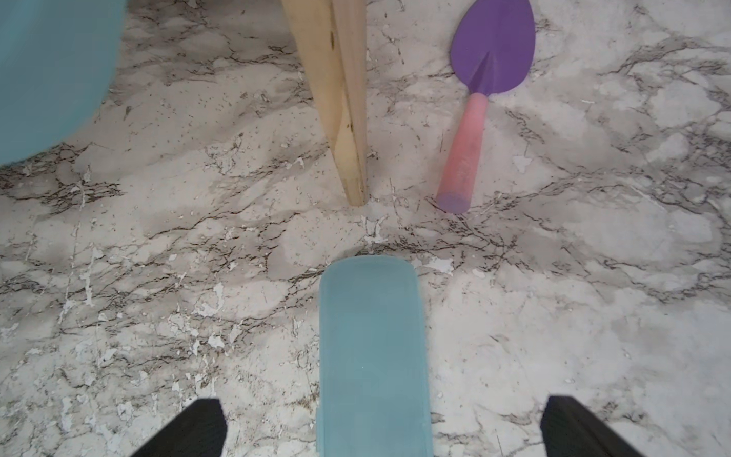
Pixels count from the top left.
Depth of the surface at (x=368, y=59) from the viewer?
31.7 cm
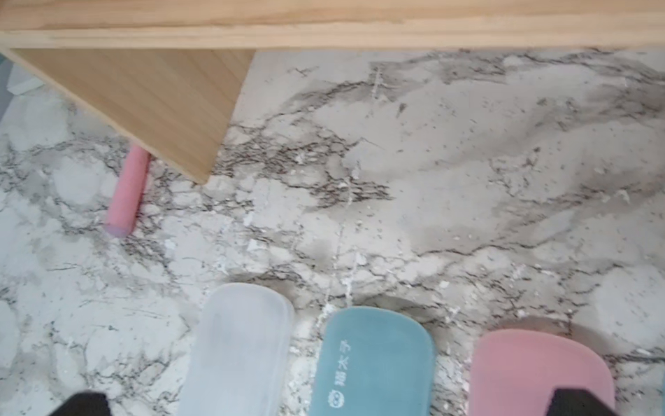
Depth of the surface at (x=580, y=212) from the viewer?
31.6 cm
